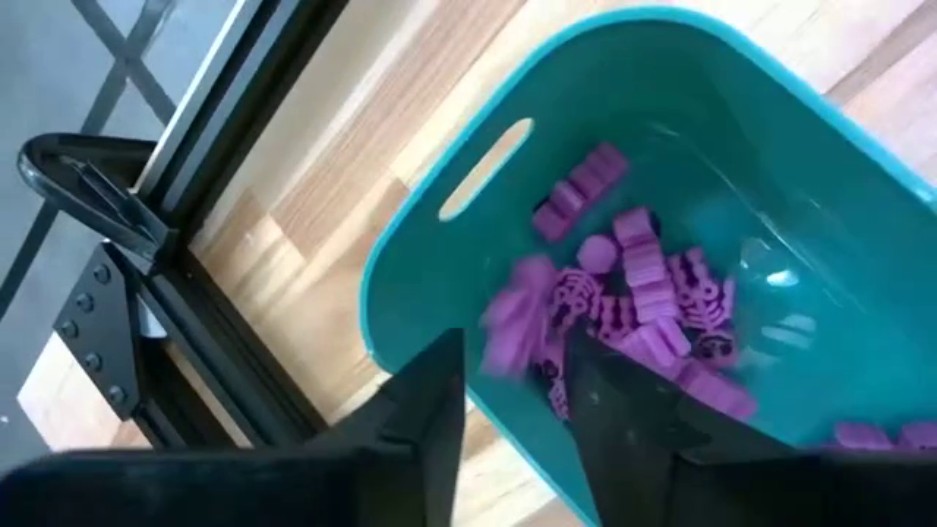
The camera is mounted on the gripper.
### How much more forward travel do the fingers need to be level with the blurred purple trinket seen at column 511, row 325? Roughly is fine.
Around 3 cm forward.

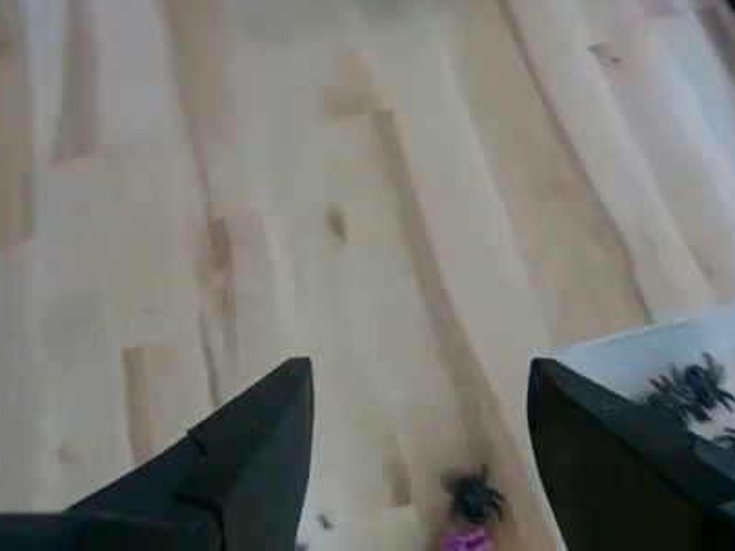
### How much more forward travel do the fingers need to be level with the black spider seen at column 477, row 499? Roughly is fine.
Around 13 cm forward.

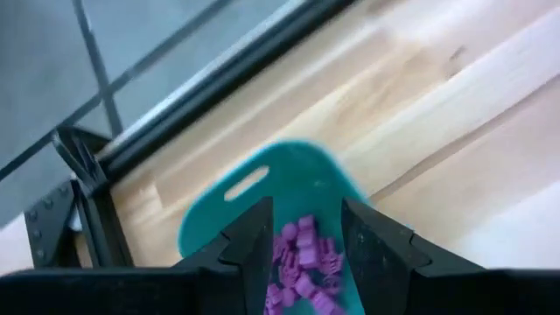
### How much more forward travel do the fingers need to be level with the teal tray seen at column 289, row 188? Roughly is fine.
Around 8 cm forward.

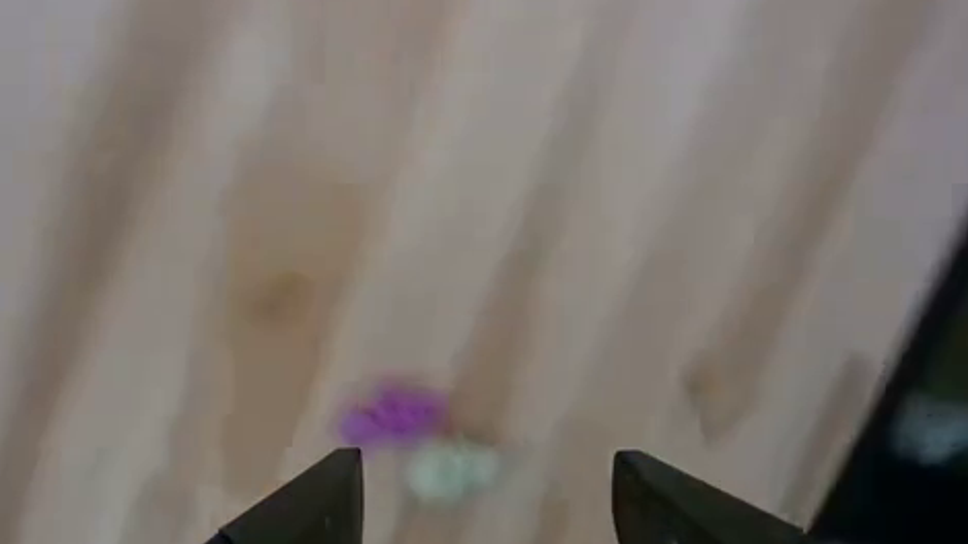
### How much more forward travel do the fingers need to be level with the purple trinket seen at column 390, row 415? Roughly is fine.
Around 11 cm forward.

